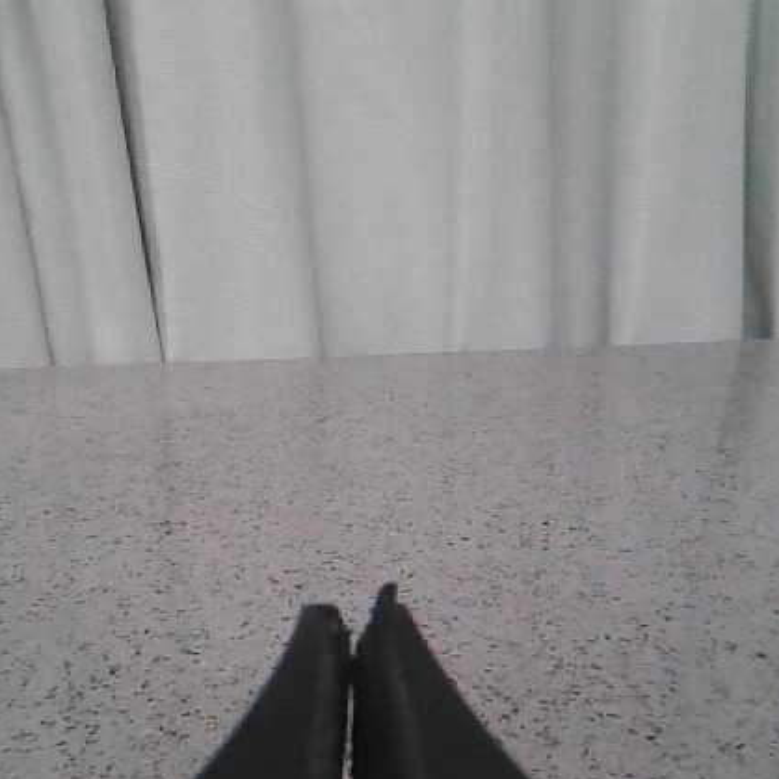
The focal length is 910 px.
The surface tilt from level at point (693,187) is 89°.
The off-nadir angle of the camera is 72°.
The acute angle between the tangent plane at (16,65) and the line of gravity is 1°.
